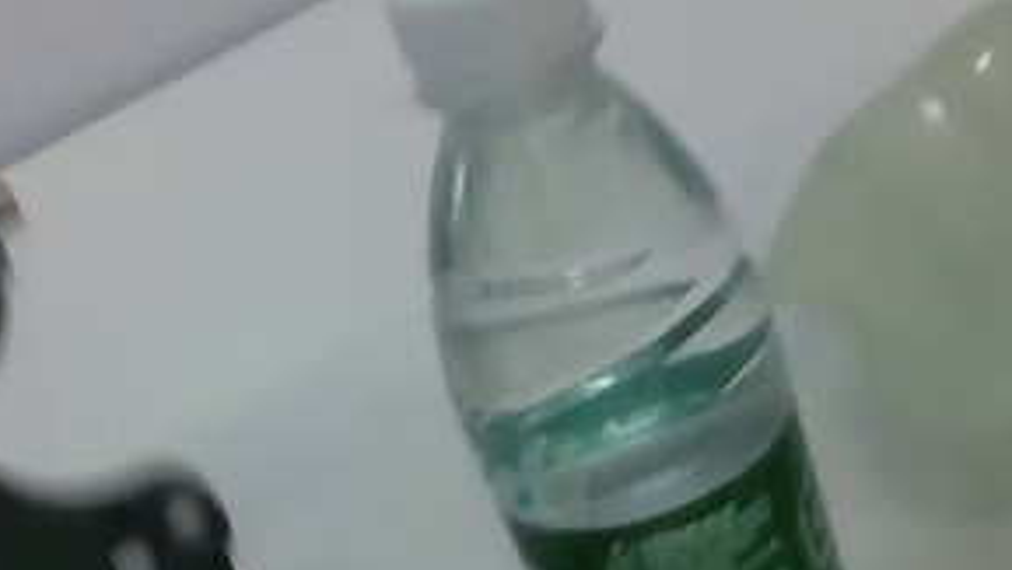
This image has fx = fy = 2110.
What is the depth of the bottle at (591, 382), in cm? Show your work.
Actual span ≈ 5.8 cm
Endpoints: (464, 427), (771, 319)
Span in the image = sqrt((771 - 464)^2 + (427 - 319)^2) = 325 px
Depth = focal length * actual span / span in the image = 2110 * 5.8 / 325 = 37.7 cm
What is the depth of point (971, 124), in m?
0.526
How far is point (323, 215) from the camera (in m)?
0.709
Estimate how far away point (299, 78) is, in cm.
80.8
